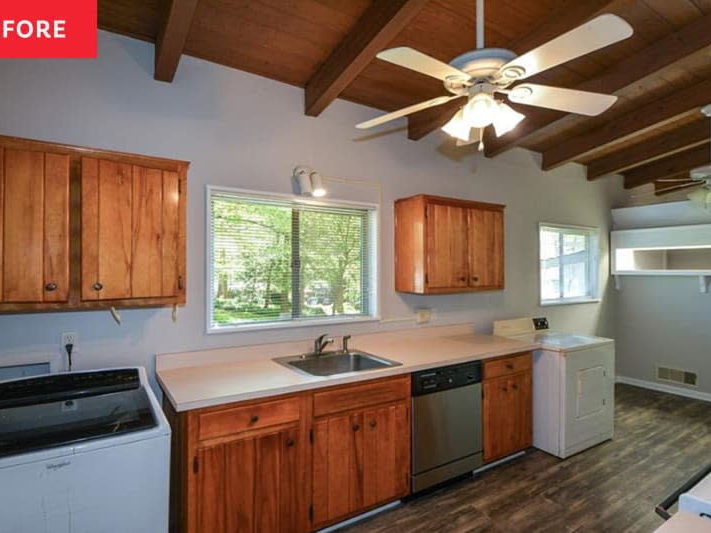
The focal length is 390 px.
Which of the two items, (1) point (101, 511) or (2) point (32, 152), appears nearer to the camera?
(1) point (101, 511)

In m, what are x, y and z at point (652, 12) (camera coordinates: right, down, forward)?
(1.76, -1.51, 2.40)

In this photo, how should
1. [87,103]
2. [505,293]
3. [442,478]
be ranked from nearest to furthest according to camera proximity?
[87,103] → [442,478] → [505,293]

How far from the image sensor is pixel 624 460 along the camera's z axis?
10.4 ft

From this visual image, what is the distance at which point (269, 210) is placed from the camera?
2701mm

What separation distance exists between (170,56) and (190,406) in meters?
1.85

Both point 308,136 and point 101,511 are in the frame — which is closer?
point 101,511

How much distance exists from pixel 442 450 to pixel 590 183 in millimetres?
4124

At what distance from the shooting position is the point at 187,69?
236 centimetres

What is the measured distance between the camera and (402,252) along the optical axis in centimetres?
322

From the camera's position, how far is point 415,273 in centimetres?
310

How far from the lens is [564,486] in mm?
2773

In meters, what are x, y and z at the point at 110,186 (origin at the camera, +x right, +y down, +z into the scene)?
(-1.16, -0.38, 1.80)

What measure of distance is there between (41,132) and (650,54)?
3734 mm

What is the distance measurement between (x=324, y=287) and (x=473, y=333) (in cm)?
163

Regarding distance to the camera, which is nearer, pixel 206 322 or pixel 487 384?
pixel 206 322

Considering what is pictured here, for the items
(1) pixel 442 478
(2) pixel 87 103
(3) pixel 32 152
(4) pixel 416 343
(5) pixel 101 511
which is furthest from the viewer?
(4) pixel 416 343

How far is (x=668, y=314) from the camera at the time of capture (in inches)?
195

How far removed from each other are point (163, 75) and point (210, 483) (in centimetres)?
222

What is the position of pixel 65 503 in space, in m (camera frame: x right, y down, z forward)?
(-1.01, 0.82, 1.32)

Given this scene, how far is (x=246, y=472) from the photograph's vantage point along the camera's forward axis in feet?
6.23

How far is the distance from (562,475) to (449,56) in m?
3.04

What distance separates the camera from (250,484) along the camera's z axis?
1.91 m
